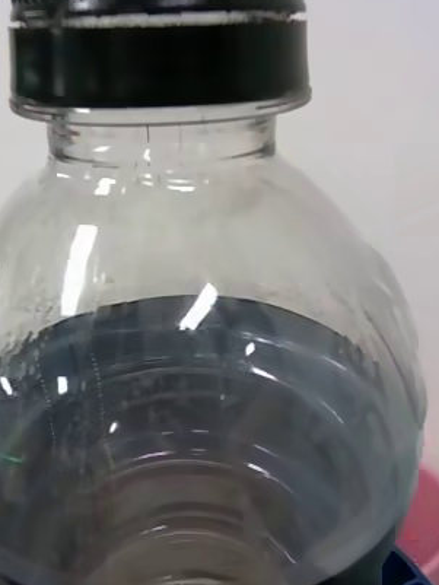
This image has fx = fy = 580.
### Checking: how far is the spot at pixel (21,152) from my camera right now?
~51.6 cm

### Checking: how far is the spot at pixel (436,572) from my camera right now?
~28.0 cm

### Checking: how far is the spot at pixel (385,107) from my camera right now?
~34.5 cm

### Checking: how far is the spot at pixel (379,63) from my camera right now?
~33.9 cm

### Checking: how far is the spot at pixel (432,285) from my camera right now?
~35.8 cm

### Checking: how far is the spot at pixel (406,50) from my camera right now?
~33.0 cm

